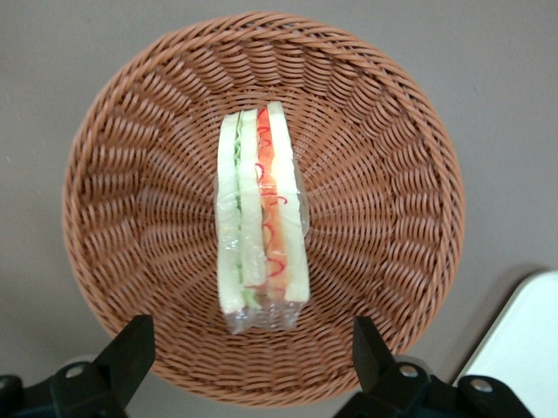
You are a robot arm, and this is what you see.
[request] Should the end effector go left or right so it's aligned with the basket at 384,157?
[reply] Right
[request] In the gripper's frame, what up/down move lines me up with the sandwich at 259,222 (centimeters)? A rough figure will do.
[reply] 4 centimeters up
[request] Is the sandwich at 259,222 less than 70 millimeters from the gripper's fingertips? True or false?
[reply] True
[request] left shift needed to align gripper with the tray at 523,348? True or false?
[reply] False
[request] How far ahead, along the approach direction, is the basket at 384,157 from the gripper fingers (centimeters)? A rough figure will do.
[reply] 12 centimeters
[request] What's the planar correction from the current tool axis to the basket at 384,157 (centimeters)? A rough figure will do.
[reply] 10 centimeters right, 8 centimeters up
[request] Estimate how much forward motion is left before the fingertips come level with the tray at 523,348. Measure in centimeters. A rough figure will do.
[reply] 13 centimeters
